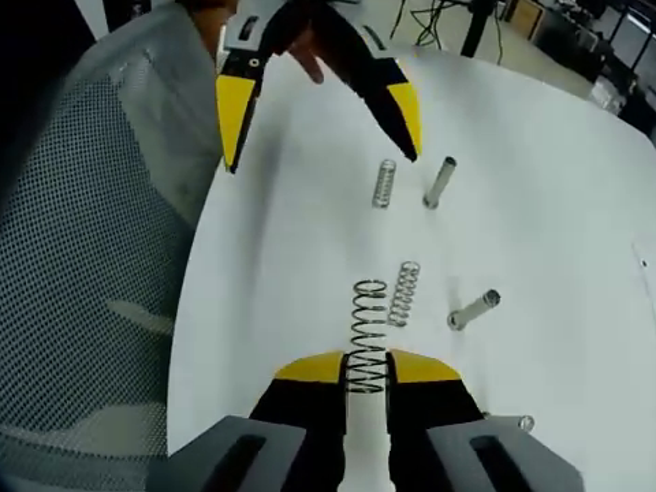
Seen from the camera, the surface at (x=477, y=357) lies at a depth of 19 cm.
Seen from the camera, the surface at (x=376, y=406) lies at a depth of 18 cm.
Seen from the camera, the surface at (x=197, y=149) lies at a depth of 27 cm.
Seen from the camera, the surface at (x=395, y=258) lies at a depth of 23 cm.
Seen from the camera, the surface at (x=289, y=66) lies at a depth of 39 cm.
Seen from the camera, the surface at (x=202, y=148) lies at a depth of 28 cm.
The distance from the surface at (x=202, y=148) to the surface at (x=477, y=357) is 33 cm.
